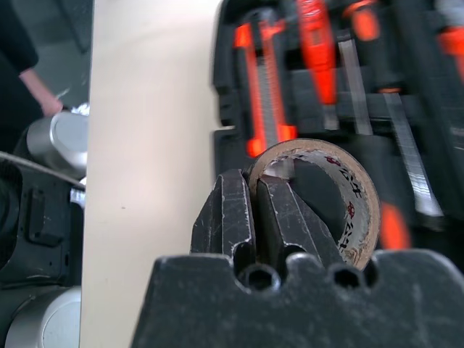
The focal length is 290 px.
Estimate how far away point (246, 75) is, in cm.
20.3
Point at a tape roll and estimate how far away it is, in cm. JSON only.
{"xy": [357, 243], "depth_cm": 9.7}
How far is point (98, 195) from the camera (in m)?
0.205
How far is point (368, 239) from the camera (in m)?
0.092
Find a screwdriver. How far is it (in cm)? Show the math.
Location: (317, 48)
Endpoints: (306, 66), (334, 61)
Span in the image = √((334 - 306)² + (66 - 61)²) = 28 px
Actual span ≈ 2.0 cm
Depth = focal length × actual span / span in the image = 290 × 2.0 / 28 = 20.7 cm
